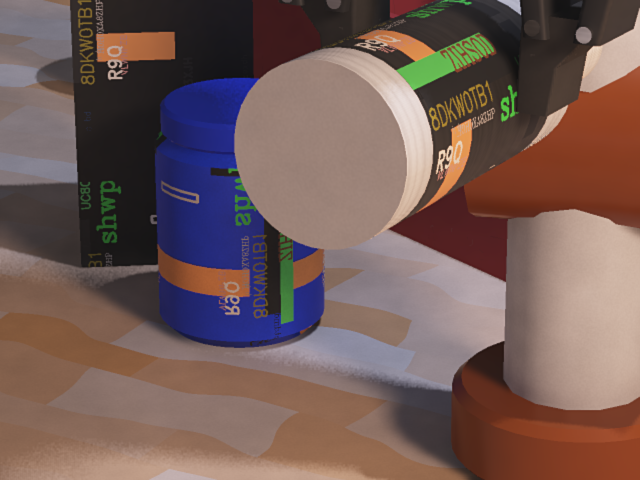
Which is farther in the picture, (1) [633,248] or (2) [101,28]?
(2) [101,28]

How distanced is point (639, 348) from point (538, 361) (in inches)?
1.71

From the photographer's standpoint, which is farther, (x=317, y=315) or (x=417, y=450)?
(x=317, y=315)

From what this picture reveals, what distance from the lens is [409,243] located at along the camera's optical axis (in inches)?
49.78

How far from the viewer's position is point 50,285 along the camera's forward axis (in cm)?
121.1

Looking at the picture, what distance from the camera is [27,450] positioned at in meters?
1.036

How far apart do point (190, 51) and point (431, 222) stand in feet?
0.533

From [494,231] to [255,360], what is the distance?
16.2cm

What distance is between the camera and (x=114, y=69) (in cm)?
119.5

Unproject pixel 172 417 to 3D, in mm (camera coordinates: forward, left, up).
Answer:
(1066, 67, -81)

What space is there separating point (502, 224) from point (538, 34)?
578mm

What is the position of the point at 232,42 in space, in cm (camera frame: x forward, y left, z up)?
(119.6, 4.5, 10.0)

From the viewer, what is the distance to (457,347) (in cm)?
113.7

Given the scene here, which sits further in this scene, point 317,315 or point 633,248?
point 317,315

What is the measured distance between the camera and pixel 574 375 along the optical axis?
98.6 centimetres

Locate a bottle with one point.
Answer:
[386,121]

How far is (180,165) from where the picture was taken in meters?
1.107

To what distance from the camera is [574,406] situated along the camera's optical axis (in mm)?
991
